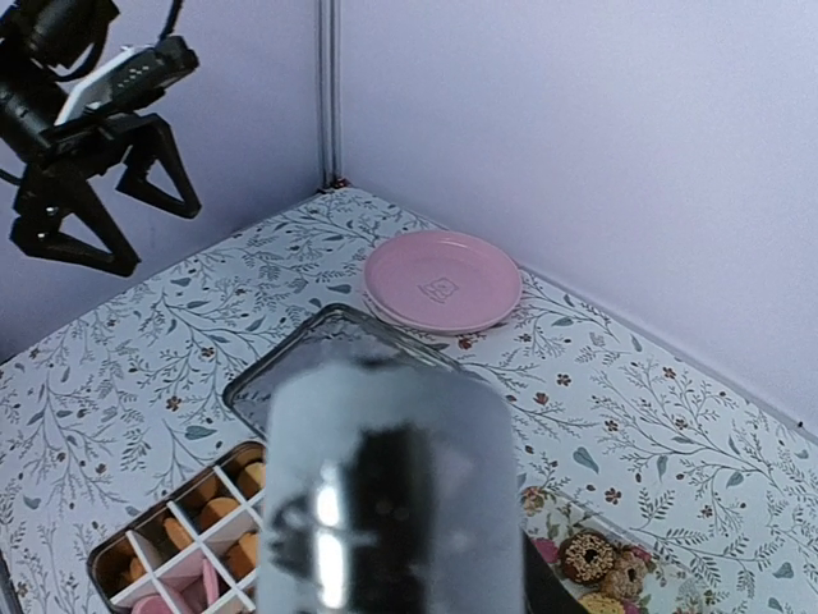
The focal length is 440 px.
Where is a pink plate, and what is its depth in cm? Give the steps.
Location: (444, 282)
Opposite edges: (365, 275), (520, 289)
Apparent size = sqrt((520 - 365)^2 + (289 - 275)^2) = 156 px
Real size: about 19.4 cm
Depth = focal length * real size / apparent size = 440 * 19.4 / 156 = 54.7 cm
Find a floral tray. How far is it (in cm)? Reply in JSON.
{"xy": [555, 517], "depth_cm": 32.7}
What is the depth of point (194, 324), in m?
0.483
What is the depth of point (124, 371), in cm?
41.9
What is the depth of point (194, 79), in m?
0.519
